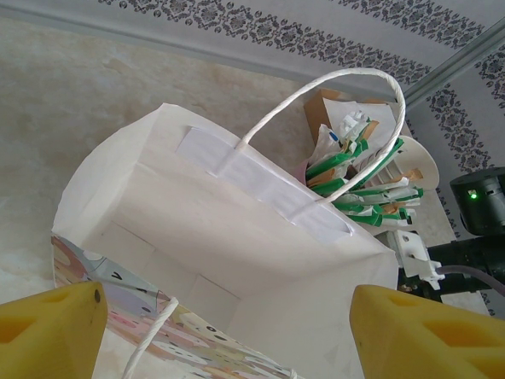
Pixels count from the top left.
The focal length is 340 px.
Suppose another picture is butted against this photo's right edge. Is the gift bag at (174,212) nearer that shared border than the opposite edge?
no
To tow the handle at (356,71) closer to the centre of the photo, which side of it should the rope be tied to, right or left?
left
